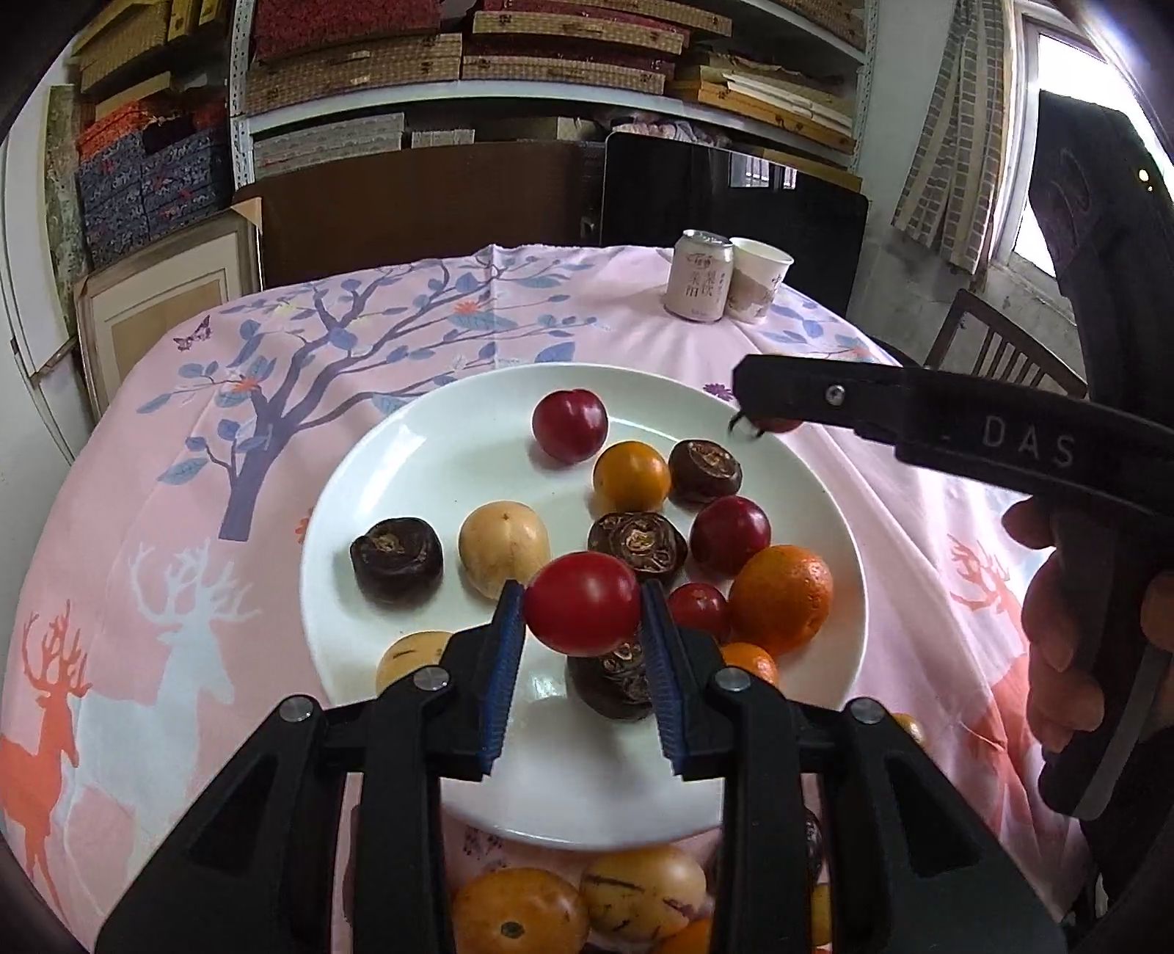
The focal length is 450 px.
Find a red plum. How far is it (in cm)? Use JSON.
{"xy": [582, 602], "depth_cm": 10.8}
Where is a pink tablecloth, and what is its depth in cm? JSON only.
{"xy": [220, 411], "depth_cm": 27.7}
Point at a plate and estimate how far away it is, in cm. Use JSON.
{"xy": [381, 470], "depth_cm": 21.0}
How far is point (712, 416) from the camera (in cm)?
26.5
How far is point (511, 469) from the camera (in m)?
0.246
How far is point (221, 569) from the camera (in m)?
0.182
